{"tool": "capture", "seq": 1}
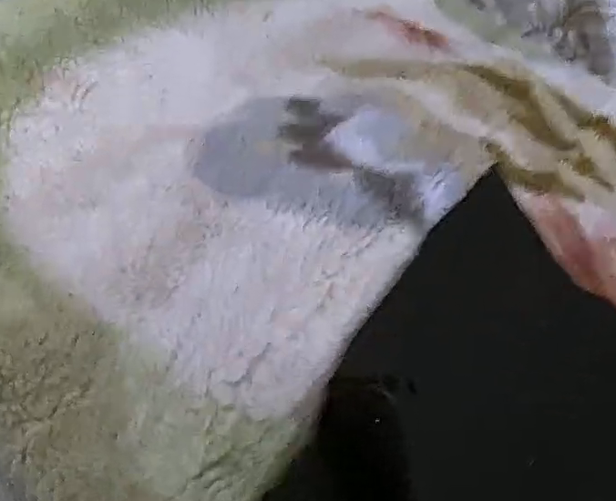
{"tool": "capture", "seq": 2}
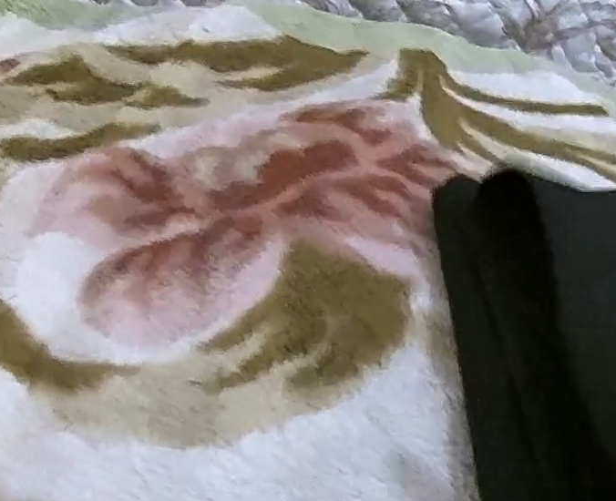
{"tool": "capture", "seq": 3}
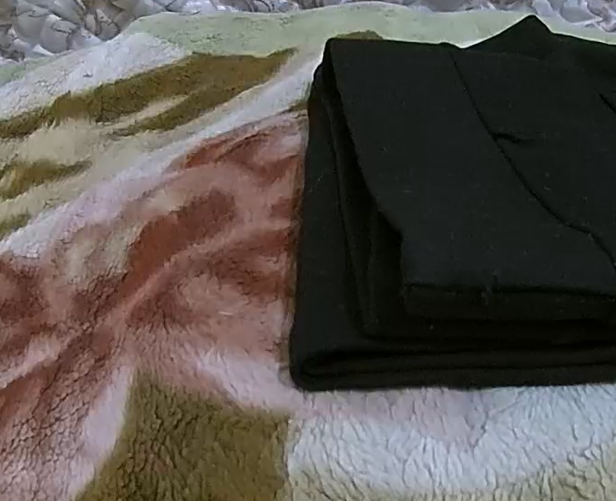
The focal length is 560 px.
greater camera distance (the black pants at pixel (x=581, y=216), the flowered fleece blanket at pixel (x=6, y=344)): the flowered fleece blanket
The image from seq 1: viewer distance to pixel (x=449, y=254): 16.7 centimetres
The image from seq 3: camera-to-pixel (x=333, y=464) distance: 12.2 centimetres
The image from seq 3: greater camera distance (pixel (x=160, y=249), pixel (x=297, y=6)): pixel (x=297, y=6)
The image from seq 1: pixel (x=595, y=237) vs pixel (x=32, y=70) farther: pixel (x=595, y=237)
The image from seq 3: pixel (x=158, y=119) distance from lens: 28.6 centimetres
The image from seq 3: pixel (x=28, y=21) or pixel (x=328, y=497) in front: pixel (x=328, y=497)
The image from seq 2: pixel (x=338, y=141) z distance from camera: 27.5 centimetres
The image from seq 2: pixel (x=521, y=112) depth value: 35.8 centimetres
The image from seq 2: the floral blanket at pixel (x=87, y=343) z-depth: 17.9 centimetres
